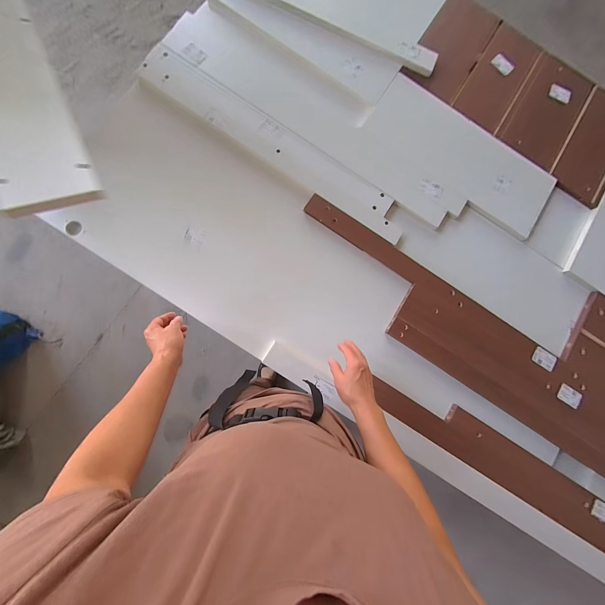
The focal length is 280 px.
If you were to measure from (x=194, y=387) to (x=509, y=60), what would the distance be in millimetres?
1697

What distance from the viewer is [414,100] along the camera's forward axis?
787 mm

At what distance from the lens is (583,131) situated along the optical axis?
82.1 centimetres

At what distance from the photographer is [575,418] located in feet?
2.444

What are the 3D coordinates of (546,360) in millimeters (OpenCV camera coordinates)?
(643, 152, 727)

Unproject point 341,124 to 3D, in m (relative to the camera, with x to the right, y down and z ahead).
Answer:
(0.110, -0.506, 0.783)

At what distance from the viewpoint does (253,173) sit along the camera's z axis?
699 millimetres

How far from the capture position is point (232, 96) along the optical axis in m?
0.725

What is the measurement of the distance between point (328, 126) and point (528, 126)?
1.974ft

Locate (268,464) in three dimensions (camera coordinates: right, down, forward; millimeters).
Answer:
(-31, 145, 248)

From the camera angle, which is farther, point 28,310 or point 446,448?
point 28,310

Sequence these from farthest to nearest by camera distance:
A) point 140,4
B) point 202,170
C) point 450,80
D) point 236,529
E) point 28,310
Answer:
point 140,4 → point 28,310 → point 450,80 → point 202,170 → point 236,529

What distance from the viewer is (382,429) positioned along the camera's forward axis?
482 mm

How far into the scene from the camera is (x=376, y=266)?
0.721m

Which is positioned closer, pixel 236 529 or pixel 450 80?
pixel 236 529

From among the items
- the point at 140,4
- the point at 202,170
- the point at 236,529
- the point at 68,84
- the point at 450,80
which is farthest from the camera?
the point at 140,4

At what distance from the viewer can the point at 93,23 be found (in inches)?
61.35

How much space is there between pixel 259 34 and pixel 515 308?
1.066 metres

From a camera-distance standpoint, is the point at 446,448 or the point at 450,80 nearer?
the point at 446,448

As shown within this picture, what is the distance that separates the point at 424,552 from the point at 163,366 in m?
0.428

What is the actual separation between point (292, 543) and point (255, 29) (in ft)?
3.570

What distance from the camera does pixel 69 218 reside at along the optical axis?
2.119 feet

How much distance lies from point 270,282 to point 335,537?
1.948ft
